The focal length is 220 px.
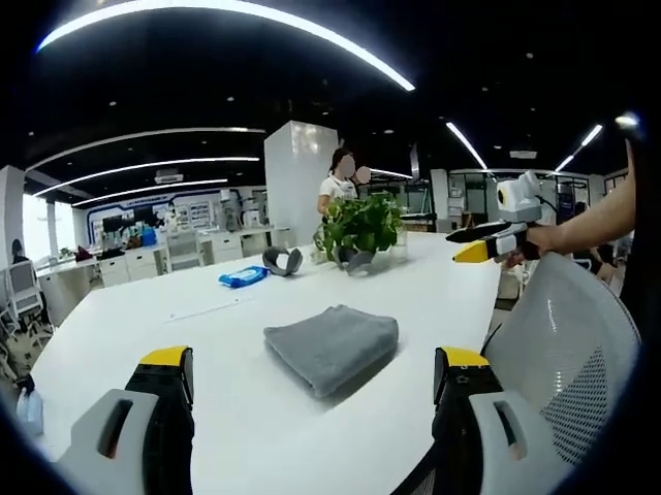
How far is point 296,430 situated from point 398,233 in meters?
0.840

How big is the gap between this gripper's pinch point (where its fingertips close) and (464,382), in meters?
0.086

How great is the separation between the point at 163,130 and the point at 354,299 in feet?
14.227

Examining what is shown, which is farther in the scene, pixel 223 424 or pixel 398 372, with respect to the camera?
pixel 398 372

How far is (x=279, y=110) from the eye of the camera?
315.3cm

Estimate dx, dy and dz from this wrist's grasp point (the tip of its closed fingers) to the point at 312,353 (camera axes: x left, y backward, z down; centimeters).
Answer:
(1.3, -17.1, 10.0)

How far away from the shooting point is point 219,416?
0.196 metres

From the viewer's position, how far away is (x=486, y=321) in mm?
354

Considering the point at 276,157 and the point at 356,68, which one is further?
the point at 276,157

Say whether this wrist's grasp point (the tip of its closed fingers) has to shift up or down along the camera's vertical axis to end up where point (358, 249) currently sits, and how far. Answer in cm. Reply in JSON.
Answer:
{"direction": "up", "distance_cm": 5.7}

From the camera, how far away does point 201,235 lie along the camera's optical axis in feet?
9.425

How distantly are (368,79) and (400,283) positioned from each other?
3079 mm

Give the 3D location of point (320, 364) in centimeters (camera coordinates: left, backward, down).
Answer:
(0.3, -26.6, 15.3)

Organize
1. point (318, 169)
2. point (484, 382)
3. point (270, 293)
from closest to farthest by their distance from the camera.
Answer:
point (484, 382)
point (270, 293)
point (318, 169)

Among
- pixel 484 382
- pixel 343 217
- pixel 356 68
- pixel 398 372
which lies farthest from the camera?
pixel 356 68

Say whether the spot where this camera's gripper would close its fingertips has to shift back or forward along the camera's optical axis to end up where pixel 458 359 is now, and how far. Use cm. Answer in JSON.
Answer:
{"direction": "back", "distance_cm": 3.9}

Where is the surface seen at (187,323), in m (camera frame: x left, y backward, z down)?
(0.337, -0.447, 0.180)

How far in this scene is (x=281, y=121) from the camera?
354.1 centimetres

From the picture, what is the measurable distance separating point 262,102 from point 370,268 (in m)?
3.331

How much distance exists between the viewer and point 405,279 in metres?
0.671

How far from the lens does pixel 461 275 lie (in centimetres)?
64.2

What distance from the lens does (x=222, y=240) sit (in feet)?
8.790

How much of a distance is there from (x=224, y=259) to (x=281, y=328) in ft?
8.683

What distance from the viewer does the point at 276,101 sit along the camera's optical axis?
2839 millimetres

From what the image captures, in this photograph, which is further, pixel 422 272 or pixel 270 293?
pixel 422 272

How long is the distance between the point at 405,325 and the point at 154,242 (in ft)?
11.599

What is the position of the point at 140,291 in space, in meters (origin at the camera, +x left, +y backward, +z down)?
(0.755, -0.662, 0.168)
